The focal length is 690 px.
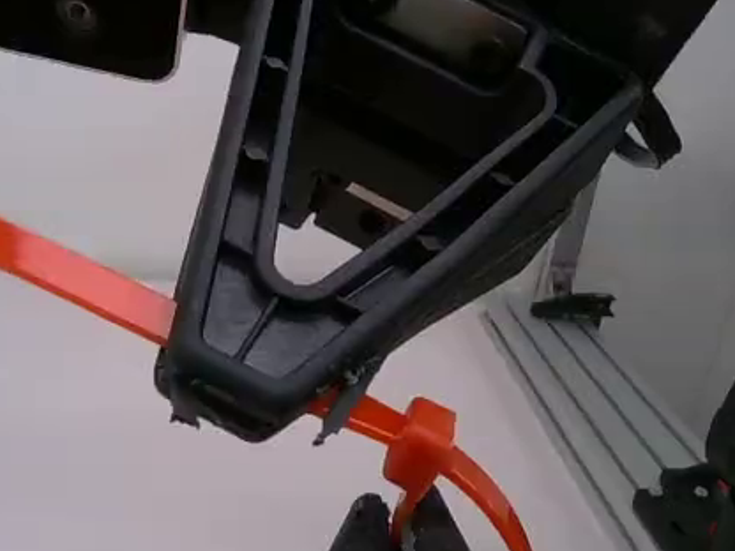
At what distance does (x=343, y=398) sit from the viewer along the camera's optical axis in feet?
0.28

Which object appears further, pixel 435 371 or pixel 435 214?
pixel 435 371

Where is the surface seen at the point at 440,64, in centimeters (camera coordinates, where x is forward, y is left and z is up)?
(11.6, -1.2, 3.6)

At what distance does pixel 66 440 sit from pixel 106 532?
0.12m

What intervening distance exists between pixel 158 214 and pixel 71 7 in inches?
30.18

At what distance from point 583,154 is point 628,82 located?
0.02m

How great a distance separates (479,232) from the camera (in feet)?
0.31

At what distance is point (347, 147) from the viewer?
0.13m

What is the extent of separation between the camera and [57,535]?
0.48 metres

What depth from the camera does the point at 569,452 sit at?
0.63 metres

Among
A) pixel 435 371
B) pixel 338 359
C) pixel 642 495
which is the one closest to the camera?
pixel 338 359

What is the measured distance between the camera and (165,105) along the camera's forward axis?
829mm

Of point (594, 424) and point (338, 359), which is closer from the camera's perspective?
point (338, 359)

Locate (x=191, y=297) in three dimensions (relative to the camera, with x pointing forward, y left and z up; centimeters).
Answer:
(7.8, 2.0, -0.2)

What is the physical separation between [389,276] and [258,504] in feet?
1.60

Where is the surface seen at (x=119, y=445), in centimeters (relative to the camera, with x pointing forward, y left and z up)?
(58.4, 20.7, -14.3)

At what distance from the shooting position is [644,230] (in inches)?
36.78

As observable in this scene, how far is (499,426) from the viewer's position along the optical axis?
677 millimetres

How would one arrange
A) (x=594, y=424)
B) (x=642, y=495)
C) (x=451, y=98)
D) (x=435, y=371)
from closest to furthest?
(x=451, y=98) → (x=642, y=495) → (x=594, y=424) → (x=435, y=371)

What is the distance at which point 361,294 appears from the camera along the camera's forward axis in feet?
0.29

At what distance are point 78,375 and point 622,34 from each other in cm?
66.1

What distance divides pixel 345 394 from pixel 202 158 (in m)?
0.81

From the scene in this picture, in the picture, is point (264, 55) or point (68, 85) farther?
point (68, 85)
